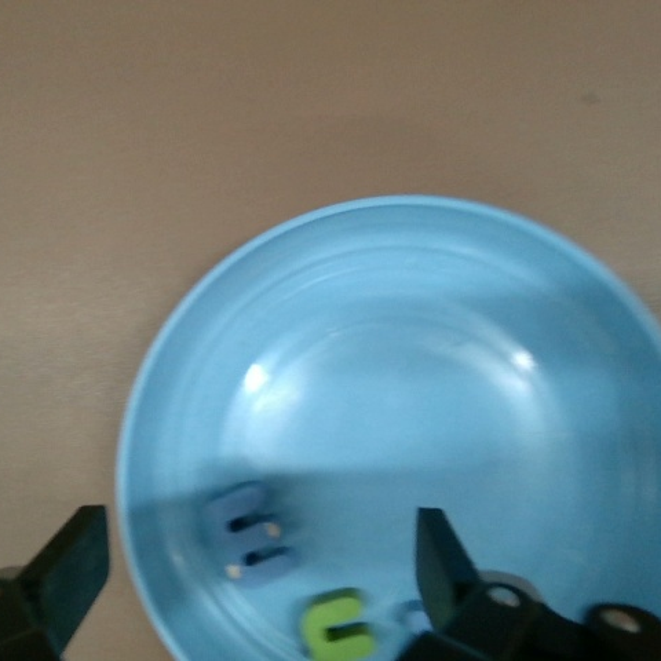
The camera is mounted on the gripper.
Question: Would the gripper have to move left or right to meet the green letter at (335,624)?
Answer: right

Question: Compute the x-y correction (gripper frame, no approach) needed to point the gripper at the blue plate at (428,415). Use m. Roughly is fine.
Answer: right: 0.06 / up: 0.03

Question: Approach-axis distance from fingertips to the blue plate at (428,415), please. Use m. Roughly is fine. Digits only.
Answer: 0.04

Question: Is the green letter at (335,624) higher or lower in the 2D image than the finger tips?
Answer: lower

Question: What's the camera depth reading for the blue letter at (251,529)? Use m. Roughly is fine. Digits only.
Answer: 0.20

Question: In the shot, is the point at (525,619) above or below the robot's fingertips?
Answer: below

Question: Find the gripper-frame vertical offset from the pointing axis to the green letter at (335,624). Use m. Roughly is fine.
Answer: down: 0.05

